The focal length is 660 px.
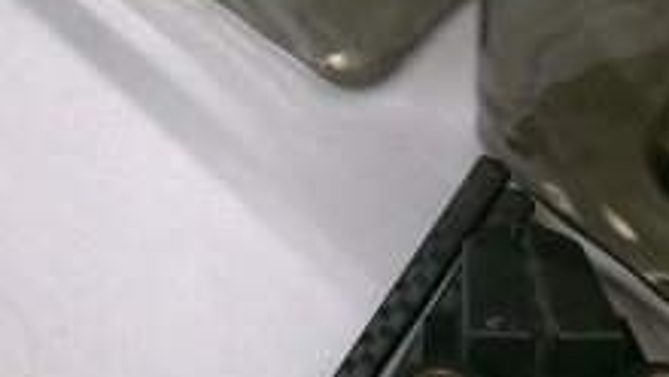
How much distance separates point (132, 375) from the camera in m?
0.122

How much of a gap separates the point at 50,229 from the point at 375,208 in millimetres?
64

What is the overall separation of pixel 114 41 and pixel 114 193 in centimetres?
3.9

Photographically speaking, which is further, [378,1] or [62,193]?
[62,193]

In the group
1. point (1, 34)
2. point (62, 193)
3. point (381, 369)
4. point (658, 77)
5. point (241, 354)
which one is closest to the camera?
point (658, 77)

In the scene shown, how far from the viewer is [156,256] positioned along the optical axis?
0.433 feet

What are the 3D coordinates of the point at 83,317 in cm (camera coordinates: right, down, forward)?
(-4.5, 2.4, 12.9)

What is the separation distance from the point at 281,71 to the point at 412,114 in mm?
30

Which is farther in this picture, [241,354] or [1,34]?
[1,34]

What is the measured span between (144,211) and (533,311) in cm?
8.8

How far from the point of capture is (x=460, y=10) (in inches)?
5.65

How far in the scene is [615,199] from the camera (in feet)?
0.314

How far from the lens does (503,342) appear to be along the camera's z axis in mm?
69

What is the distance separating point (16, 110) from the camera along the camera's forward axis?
0.156 meters

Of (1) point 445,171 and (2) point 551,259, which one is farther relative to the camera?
(1) point 445,171

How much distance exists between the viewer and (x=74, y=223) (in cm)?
13.9

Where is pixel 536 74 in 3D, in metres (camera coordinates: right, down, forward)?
(0.028, -0.016, 0.090)

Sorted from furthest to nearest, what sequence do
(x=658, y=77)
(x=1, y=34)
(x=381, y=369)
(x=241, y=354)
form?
(x=1, y=34) > (x=241, y=354) > (x=381, y=369) > (x=658, y=77)

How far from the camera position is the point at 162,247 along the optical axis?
0.435 ft

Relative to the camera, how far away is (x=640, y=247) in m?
0.100

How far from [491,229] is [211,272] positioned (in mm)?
56

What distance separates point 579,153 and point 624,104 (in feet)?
0.057

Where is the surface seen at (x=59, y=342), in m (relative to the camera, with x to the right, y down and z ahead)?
(-0.049, 0.028, 0.128)
